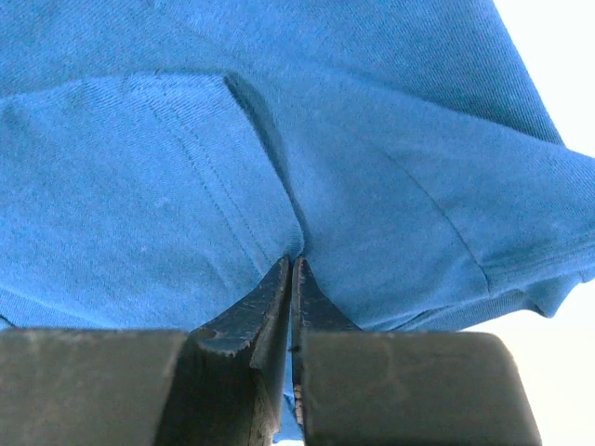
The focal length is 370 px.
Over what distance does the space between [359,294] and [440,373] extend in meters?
0.131

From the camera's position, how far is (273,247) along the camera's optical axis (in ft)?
0.464

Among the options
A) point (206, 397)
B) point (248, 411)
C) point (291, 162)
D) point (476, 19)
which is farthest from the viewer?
point (291, 162)

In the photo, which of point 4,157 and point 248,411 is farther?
point 4,157

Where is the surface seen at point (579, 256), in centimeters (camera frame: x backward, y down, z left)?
(-13.9, 1.4, -10.5)

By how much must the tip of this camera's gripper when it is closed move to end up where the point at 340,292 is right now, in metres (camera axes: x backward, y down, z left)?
(-0.011, 0.013, -0.021)

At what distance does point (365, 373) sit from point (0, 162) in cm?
13.3

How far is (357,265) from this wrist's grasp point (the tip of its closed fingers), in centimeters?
2.7

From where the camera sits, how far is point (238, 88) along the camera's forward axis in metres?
0.108

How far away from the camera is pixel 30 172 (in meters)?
0.116

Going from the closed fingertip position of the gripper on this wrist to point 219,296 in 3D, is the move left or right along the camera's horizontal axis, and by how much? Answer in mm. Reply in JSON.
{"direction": "left", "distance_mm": 31}

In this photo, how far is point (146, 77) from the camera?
0.103m

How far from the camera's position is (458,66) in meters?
0.107

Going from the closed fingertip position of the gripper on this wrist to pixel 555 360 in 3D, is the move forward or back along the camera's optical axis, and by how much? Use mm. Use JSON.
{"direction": "forward", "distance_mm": 65}

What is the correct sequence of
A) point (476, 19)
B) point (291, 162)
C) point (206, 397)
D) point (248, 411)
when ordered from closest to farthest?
point (206, 397) < point (248, 411) < point (476, 19) < point (291, 162)

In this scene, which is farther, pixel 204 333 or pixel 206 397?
pixel 204 333

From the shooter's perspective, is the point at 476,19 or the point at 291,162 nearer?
the point at 476,19

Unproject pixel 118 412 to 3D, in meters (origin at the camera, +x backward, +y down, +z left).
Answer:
(-0.030, 0.016, 0.015)

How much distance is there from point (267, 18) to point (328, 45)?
0.018 meters

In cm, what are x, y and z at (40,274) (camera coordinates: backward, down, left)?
(-13.8, 2.0, 10.1)

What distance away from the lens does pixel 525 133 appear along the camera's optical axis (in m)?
0.119

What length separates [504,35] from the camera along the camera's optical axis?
10.3 centimetres

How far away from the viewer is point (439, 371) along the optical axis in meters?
0.031

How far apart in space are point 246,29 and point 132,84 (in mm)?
36

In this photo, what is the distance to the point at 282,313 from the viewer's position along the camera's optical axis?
89 millimetres

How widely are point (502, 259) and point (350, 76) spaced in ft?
0.317

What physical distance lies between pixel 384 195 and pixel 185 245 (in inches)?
3.06
